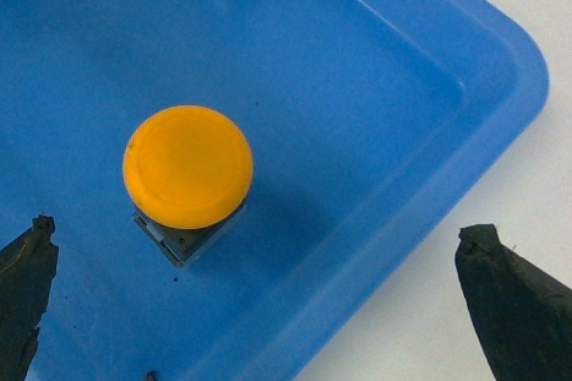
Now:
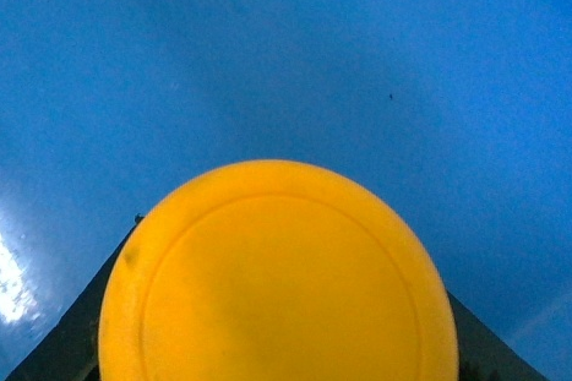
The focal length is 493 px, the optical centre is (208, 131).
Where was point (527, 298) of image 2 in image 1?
[343, 204]
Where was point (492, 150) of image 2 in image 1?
[319, 123]
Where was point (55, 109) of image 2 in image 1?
[46, 136]
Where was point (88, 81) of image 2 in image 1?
[65, 116]
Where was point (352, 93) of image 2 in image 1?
[232, 102]
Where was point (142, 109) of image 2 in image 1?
[102, 128]
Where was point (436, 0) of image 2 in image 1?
[279, 39]
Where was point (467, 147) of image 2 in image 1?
[303, 124]
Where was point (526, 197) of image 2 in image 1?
[340, 148]
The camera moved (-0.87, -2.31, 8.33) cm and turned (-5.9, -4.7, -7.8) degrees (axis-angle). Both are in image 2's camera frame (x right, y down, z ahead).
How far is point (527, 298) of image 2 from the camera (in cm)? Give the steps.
In image 1: (343, 204)
Lens distortion: small
Corrected for the turn = (343, 204) rotated by (5.9, 4.7, 7.8) degrees = (378, 175)
Shift in x = 378 - 527 = -149 px
Pixels from centre = 378 - 208 = 170 px
Depth = (focal length * move right - pixels from centre * move ahead) / shift = (493 * (-0.87) - 170 * 8.33) / (-149) = (-428.91 - 1416.1) / (-149) = -1845.01 / (-149) = 12.4 cm
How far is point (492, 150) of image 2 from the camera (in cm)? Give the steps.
In image 1: (319, 123)
Lens distortion: small
Corrected for the turn = (319, 123) rotated by (5.9, 4.7, 7.8) degrees = (367, 90)
Shift in x = 367 - 492 = -125 px
Pixels from centre = 367 - 208 = 159 px
Depth = (focal length * move right - pixels from centre * move ahead) / shift = (493 * (-0.87) - 159 * 8.33) / (-125) = (-428.91 - 1324.47) / (-125) = -1753.38 / (-125) = 14.0 cm
